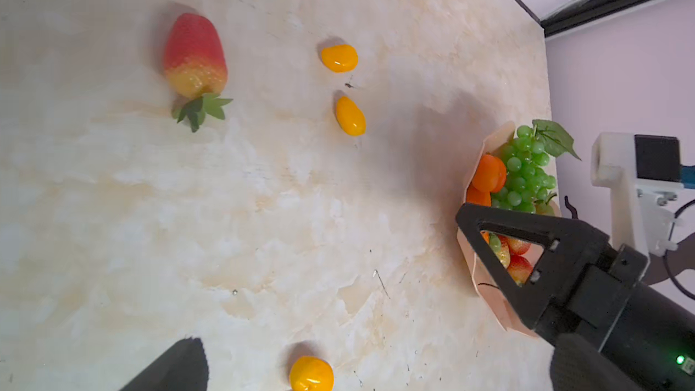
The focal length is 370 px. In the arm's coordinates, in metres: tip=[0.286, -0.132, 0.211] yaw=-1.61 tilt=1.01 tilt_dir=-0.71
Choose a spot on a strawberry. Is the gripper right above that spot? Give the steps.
Strawberry: at (196, 66)
Where the gripper would land: (154, 300)
Error right in the picture ≈ -0.002 m
Error up in the picture ≈ 0.137 m
Picture right, in the arm's axes = (cos(yaw), sin(yaw)) = (cos(-1.61), sin(-1.61)) = (-0.039, -0.999)
Picture up, in the arm's axes = (-sin(yaw), cos(yaw)) = (0.999, -0.039)
Move = error right × picture right + error up × picture up = -0.002 × (-0.039, -0.999) + 0.137 × (0.999, -0.039) = (0.137, -0.003) m
New position = tip + move = (0.286, -0.132) + (0.137, -0.003) = (0.423, -0.135) m
Distance to move = √(0.137² + (-0.003)²) = 0.137 m
Lined up (within 0.02 m)? 0.137 ≥ 0.02, so no
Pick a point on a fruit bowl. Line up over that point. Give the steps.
Fruit bowl: at (500, 137)
Where the gripper would land: (154, 300)
Error right in the picture ≈ 0.369 m
Error up in the picture ≈ 0.164 m
Picture right, in the arm's axes = (cos(yaw), sin(yaw)) = (cos(-1.61), sin(-1.61)) = (-0.039, -0.999)
Picture up, in the arm's axes = (-sin(yaw), cos(yaw)) = (0.999, -0.039)
Move = error right × picture right + error up × picture up = 0.369 × (-0.039, -0.999) + 0.164 × (0.999, -0.039) = (0.149, -0.375) m
New position = tip + move = (0.286, -0.132) + (0.149, -0.375) = (0.435, -0.507) m
Distance to move = √(0.149² + (-0.375)²) = 0.404 m
Lined up to begin with (within 0.02 m)? 0.404 ≥ 0.02, so no
